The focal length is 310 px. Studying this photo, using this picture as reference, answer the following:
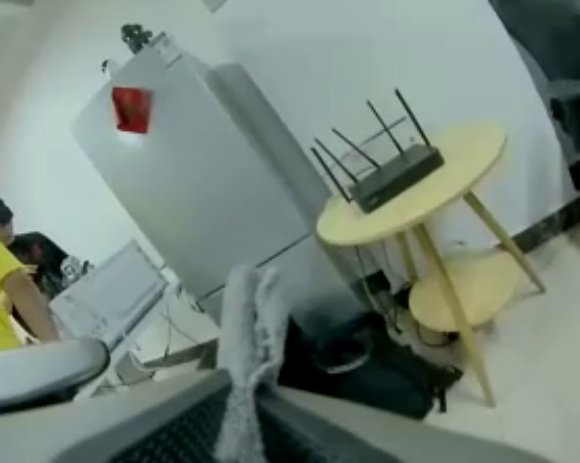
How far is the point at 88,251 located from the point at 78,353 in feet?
7.11

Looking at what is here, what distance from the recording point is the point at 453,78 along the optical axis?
42.45 inches

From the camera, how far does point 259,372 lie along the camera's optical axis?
0.337ft

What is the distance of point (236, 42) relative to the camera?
1.15m

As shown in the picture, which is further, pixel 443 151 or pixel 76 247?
pixel 76 247

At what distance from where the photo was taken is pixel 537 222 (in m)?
1.24

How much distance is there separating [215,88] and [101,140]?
1.511 ft

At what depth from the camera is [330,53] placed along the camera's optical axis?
3.662ft

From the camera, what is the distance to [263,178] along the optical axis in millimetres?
1025

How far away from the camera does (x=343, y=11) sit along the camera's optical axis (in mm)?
1043

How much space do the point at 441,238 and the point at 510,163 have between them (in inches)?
16.56

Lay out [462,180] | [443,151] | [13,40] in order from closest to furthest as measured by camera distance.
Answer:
[462,180], [443,151], [13,40]

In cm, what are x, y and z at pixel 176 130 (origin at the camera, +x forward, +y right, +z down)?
(97.2, -37.5, -33.9)

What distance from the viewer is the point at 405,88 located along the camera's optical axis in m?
1.12

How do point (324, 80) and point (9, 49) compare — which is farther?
point (9, 49)

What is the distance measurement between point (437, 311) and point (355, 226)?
0.46m

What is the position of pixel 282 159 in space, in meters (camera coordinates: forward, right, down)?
(1.329, -0.028, -0.308)

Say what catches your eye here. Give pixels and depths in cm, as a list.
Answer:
- grey cloth (247,391): 9.9 cm
- router (397,178): 79.8 cm
